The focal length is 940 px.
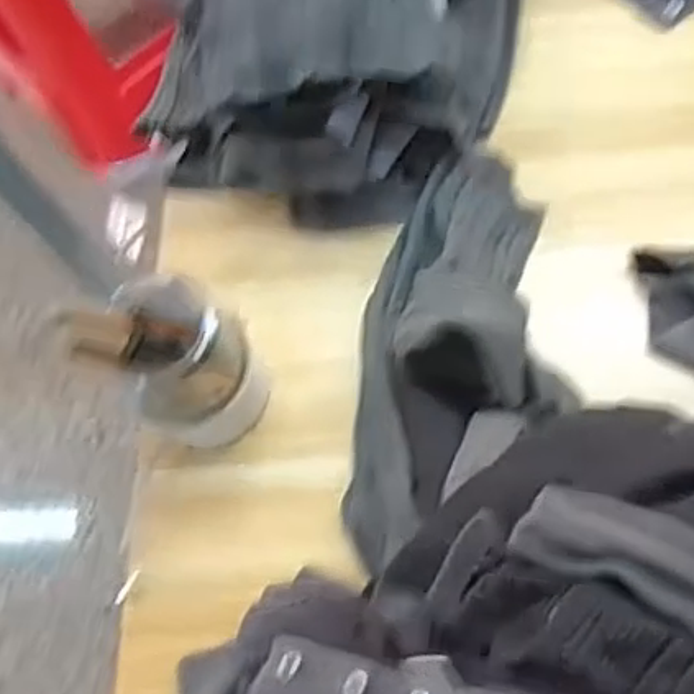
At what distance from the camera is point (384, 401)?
61.5 cm

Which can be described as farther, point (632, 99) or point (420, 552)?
point (632, 99)

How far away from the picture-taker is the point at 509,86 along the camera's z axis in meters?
0.718

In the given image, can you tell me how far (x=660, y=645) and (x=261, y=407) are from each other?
0.983 feet

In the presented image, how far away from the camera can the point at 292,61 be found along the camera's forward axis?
601 mm

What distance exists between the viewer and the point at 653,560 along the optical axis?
1.504 ft

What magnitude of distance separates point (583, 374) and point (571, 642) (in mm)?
204

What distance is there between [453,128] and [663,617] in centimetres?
36.5

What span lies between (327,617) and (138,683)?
14.1cm

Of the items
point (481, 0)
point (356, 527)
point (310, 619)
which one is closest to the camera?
point (310, 619)

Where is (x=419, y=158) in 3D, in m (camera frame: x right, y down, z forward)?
(0.053, -0.138, 0.682)

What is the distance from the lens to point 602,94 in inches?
28.12

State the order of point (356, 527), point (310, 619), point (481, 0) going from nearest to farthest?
point (310, 619) → point (356, 527) → point (481, 0)

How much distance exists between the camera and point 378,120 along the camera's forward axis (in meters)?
0.637

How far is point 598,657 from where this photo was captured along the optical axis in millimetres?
456

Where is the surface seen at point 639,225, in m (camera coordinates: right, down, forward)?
(0.211, -0.088, 0.661)

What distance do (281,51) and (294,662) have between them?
36.6 centimetres

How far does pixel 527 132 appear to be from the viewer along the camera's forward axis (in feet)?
2.313

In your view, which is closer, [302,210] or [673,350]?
[673,350]

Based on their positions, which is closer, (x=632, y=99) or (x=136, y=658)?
(x=136, y=658)

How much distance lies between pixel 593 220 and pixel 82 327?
360 mm

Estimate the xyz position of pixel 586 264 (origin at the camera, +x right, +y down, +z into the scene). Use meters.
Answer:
(0.169, -0.058, 0.650)

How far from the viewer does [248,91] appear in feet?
1.994
